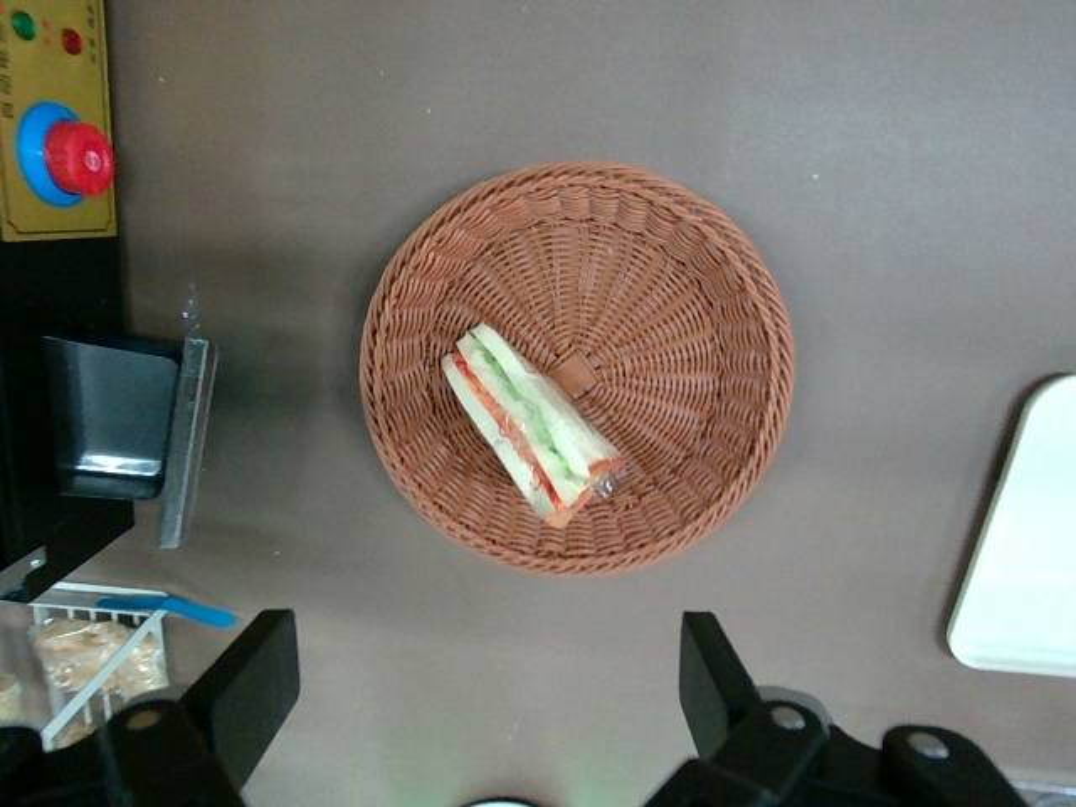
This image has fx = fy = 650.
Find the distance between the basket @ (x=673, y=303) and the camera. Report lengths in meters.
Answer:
0.465 m
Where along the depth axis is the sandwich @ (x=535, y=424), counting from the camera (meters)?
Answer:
0.416 m
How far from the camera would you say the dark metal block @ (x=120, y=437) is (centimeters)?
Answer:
45.0 cm
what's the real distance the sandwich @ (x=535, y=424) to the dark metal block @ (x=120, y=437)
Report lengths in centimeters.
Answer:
29.1 cm
